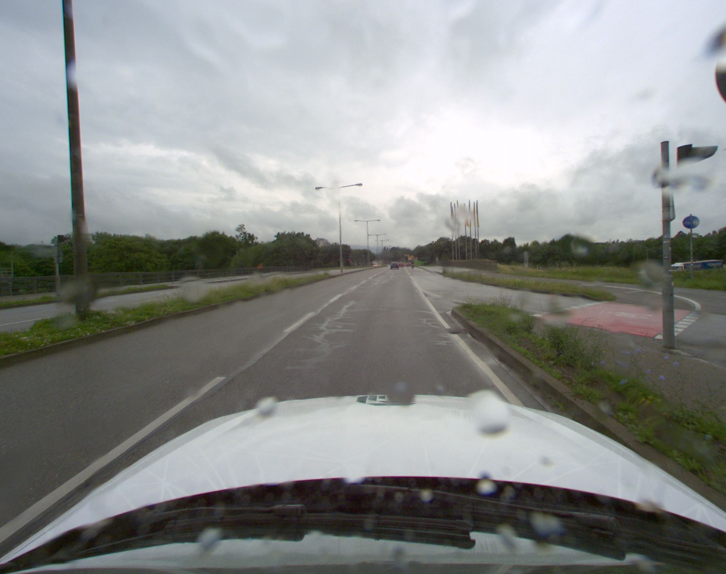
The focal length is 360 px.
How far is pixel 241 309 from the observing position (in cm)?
1162

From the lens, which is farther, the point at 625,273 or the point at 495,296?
the point at 625,273

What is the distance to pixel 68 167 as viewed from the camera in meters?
7.68

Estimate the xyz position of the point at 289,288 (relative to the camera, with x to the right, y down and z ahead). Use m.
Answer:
(-3.98, 0.07, 19.83)

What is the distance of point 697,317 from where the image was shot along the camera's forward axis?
9.49m

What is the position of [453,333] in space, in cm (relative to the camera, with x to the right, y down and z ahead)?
(188, 93, 733)

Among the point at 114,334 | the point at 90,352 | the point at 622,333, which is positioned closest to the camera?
the point at 90,352

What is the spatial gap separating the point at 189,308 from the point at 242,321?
9.11ft

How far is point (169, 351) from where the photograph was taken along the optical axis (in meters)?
6.33

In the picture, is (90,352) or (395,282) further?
(395,282)

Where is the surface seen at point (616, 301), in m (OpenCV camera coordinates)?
(9.83, 0.55, 13.42)

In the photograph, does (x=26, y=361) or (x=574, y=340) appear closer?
(x=574, y=340)

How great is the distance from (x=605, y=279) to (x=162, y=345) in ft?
70.2

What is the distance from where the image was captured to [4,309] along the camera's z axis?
17680 mm

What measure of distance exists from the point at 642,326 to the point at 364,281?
724 inches

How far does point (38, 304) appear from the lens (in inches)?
752

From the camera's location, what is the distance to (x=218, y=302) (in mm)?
12423

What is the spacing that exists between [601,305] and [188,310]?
527 inches

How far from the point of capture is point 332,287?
2069 cm

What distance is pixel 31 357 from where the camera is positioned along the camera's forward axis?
609 centimetres

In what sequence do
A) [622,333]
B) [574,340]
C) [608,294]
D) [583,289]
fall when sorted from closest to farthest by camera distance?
1. [574,340]
2. [622,333]
3. [608,294]
4. [583,289]

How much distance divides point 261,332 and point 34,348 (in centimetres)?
360

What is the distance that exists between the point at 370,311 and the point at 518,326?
4.49 metres
